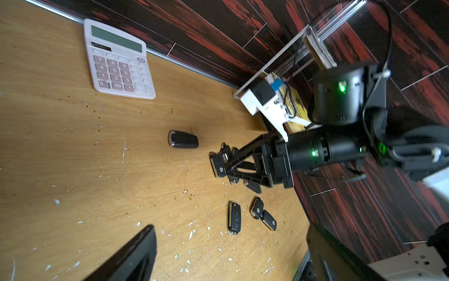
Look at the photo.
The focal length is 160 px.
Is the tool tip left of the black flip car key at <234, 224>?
Yes

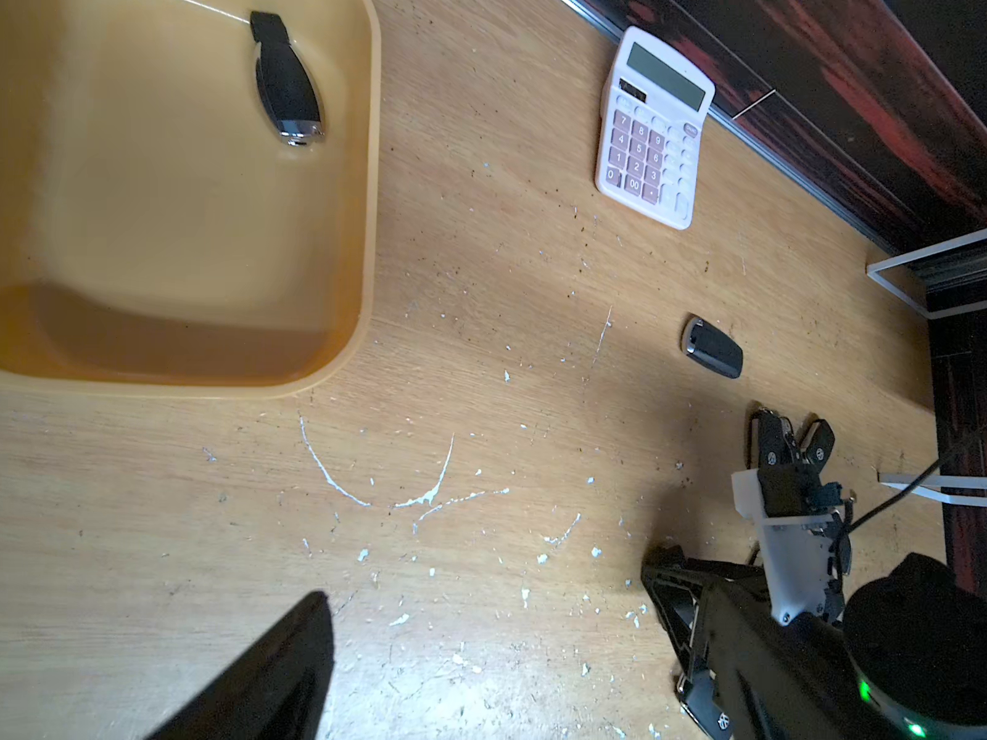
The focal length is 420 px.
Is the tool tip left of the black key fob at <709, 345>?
Yes

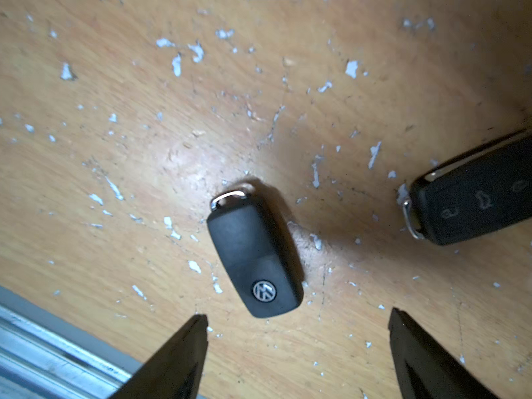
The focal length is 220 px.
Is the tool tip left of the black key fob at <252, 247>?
No

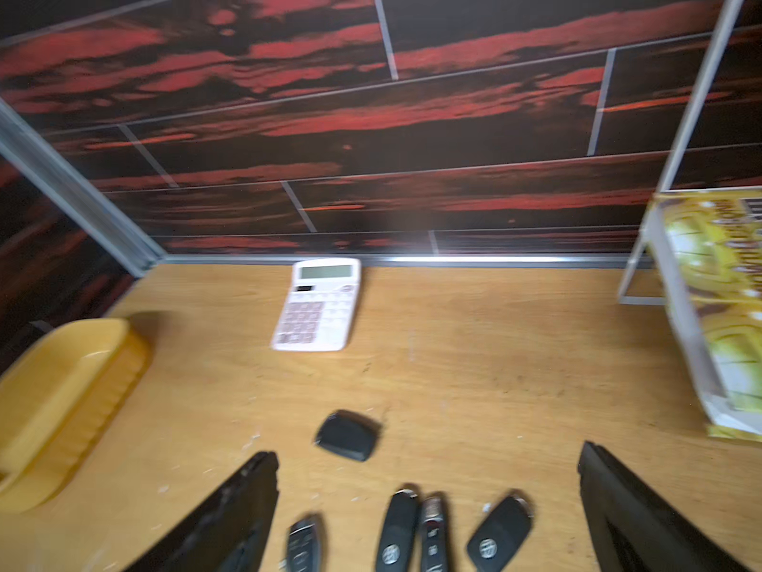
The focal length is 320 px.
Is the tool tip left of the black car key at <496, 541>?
Yes

